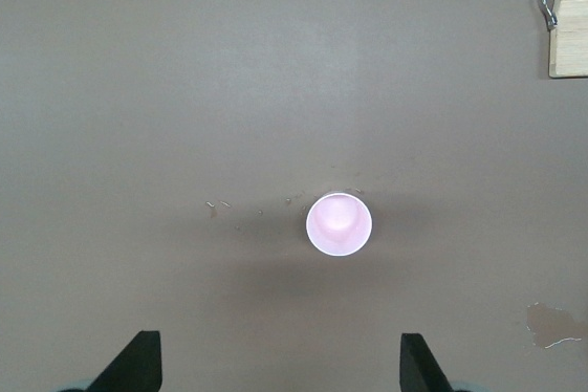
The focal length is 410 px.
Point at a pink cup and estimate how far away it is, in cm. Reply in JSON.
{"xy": [339, 223], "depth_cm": 53.9}
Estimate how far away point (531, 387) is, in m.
0.594
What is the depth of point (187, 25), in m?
0.522
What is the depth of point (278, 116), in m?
0.539
